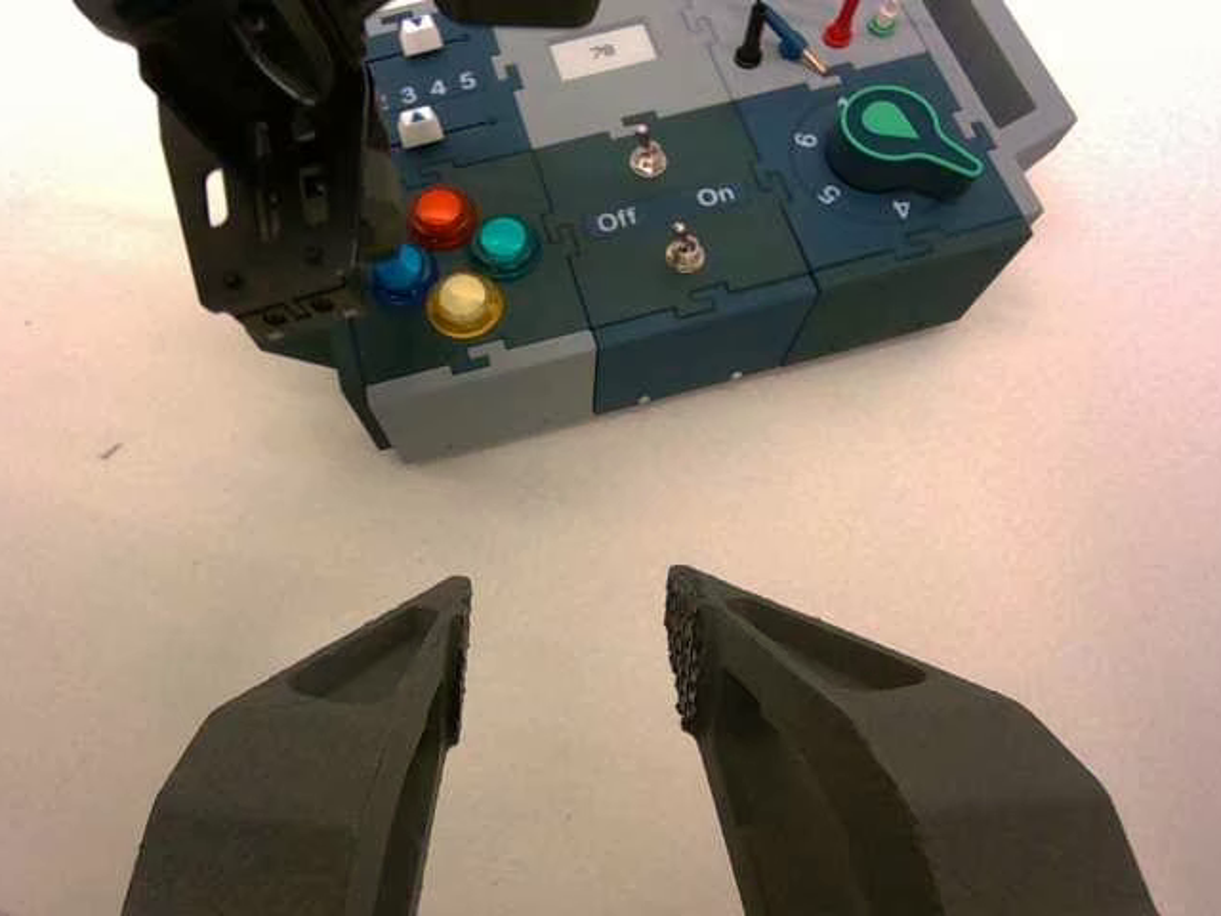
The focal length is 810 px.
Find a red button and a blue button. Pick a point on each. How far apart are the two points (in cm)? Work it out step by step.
Red button: at (441, 210), depth ≈ 35.8 cm
Blue button: at (401, 275), depth ≈ 34.9 cm
Gap in the image plane ≈ 3.5 cm
Depth gap = 35.8 - 34.9 = 0.9 cm
Distance = sqrt(gap in the image plane^2 + depth gap^2) = sqrt(3.5^2 + 0.9^2) = 3.6 cm
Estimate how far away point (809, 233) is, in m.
0.350
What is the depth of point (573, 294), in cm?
34.9
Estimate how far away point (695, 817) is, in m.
0.354
